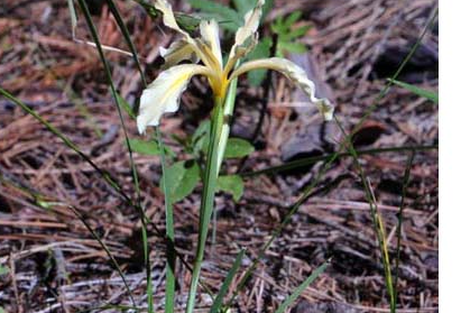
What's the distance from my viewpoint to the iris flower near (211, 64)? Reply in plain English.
It's 21.8 inches away.
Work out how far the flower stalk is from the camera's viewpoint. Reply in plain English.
The flower stalk sits about 21.0 inches away.
